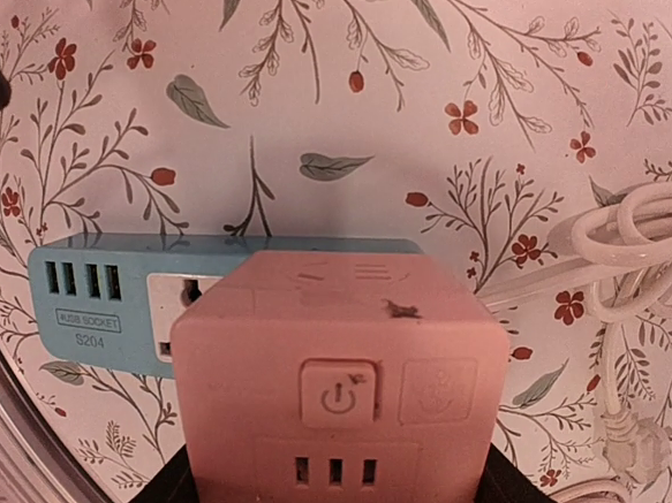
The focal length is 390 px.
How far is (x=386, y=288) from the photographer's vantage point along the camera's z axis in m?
0.080

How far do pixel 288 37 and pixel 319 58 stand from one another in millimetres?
15

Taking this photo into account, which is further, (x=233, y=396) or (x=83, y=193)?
(x=83, y=193)

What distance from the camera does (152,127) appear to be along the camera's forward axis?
0.143 m

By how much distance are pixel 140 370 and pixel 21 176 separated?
0.387 ft

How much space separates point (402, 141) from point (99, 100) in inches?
5.10

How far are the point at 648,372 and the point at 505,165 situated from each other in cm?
14.0

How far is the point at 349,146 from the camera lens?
0.142m

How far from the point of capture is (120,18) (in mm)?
133

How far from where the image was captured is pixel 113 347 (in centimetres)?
12.6

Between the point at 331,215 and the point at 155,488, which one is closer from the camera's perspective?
the point at 155,488

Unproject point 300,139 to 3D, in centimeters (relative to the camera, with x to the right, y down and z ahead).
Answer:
(-1.3, -4.1, 14.2)

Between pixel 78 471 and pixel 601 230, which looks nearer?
pixel 601 230

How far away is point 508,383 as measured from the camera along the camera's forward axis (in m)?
0.159

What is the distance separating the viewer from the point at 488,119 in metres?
0.137

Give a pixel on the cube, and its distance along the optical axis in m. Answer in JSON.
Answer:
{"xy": [334, 383], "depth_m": 0.061}

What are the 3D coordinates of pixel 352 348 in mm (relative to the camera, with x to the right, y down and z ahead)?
(3, 15, 62)

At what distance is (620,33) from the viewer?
0.124 m
